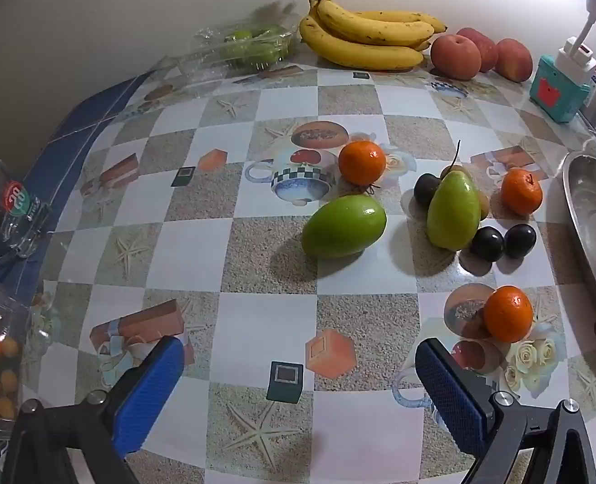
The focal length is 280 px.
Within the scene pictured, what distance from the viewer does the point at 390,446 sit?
12.4 cm

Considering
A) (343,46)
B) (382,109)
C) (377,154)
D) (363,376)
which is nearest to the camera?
(363,376)

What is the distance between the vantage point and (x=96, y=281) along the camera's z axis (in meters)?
0.20

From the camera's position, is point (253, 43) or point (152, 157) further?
point (253, 43)

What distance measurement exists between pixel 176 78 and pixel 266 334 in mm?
433

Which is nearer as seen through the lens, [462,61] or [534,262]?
[534,262]

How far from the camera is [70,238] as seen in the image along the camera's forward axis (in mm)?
233

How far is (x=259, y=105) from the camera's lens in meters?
0.28

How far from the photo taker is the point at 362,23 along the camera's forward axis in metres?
0.27

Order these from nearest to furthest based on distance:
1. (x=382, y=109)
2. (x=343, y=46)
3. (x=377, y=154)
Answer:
(x=377, y=154), (x=382, y=109), (x=343, y=46)

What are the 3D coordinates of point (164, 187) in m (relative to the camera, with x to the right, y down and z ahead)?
(-0.128, -0.054, 0.243)

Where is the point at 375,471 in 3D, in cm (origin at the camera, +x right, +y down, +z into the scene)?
(4.6, 13.3, 11.7)

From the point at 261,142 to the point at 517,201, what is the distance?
235mm

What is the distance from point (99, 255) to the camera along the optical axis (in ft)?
0.71

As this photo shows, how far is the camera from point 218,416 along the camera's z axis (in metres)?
0.14

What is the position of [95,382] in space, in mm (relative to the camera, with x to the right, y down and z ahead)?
(-162, 109, 157)

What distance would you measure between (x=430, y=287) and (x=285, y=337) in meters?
0.10

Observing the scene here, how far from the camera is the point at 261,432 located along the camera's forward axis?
137 millimetres

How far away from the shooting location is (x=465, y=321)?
0.15 metres

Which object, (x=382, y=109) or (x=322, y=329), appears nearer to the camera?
(x=322, y=329)

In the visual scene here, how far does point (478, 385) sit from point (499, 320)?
0.09 meters

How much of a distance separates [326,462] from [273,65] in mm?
434

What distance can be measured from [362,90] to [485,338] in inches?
10.83
